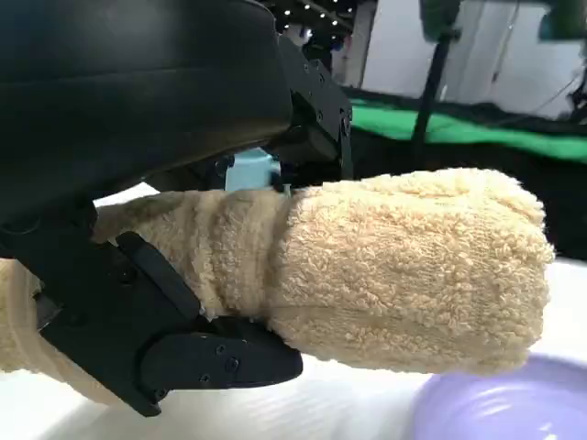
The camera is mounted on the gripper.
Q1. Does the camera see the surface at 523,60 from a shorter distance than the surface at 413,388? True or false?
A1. false

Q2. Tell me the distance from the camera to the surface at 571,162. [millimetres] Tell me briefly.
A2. That's 607 millimetres.

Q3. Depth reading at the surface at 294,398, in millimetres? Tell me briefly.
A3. Around 195 millimetres.

